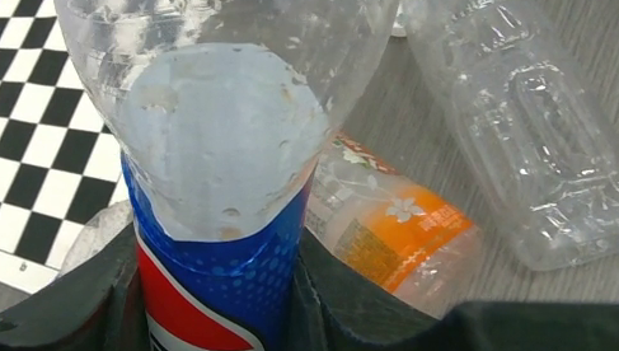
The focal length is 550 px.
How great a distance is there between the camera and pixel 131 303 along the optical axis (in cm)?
9.7

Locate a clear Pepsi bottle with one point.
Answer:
(225,78)

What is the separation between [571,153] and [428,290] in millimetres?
84

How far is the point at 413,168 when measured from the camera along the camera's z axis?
1.083 ft

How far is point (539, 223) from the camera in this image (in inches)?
9.91

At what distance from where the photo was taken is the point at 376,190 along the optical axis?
0.871 ft

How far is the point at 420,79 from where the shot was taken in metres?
0.351

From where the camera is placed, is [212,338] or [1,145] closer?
[212,338]

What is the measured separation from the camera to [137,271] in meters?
0.100

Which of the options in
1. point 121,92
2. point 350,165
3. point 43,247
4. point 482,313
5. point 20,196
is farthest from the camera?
point 20,196

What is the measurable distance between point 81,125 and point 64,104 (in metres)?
0.034

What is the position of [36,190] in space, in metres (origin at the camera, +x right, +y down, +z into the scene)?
(-0.220, 0.012, 0.417)

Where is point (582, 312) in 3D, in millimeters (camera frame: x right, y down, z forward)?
(17, 9, 38)

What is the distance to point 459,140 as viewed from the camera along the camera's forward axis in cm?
29.1

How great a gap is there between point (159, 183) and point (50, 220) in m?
0.374

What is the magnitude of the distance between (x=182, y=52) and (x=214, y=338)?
0.164ft

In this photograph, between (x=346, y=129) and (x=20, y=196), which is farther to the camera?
(x=20, y=196)

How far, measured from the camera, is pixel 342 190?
269 millimetres
